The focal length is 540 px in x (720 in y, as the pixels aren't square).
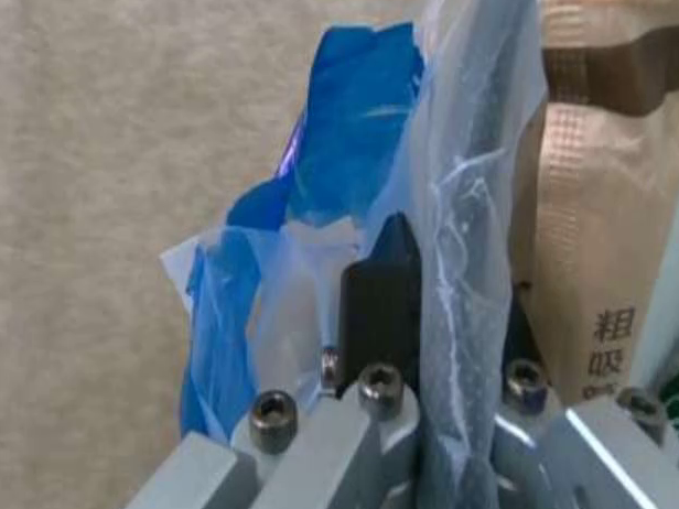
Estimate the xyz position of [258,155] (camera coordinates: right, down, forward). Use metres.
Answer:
(-0.063, -0.058, 0.428)

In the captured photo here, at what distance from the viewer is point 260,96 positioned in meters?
0.443

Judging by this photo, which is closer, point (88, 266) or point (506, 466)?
point (506, 466)

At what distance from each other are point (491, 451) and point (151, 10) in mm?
433

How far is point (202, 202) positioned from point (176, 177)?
24 millimetres

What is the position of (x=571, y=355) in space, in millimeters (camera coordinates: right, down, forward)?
(55, 18, 123)

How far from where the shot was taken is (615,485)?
0.077 meters

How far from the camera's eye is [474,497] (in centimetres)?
9.8

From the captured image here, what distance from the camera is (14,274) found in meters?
0.371

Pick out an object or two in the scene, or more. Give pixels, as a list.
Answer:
- brown paper packet (611, 143)

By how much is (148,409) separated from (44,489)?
68 millimetres

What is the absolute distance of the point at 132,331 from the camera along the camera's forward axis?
0.375 m

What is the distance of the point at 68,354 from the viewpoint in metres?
0.362

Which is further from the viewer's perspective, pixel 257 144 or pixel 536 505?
pixel 257 144

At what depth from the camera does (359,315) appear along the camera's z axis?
11.8cm

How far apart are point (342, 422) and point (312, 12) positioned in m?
0.431

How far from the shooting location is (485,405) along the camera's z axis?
0.104 m

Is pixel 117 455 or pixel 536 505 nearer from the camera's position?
pixel 536 505
